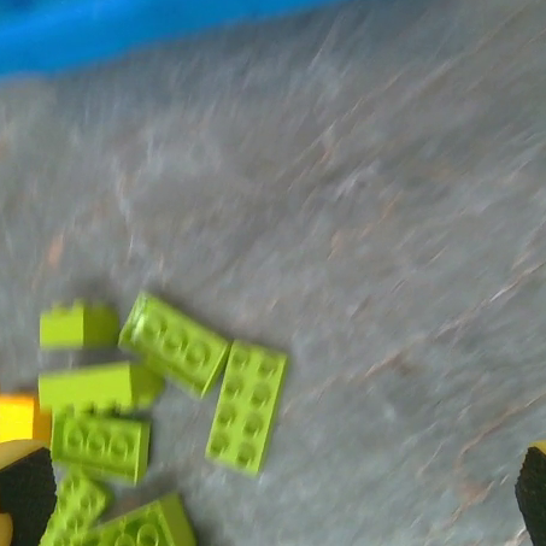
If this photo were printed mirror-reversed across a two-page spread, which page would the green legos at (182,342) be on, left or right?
Right

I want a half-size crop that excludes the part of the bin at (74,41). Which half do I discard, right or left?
Left

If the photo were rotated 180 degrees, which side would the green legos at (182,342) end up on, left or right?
Right

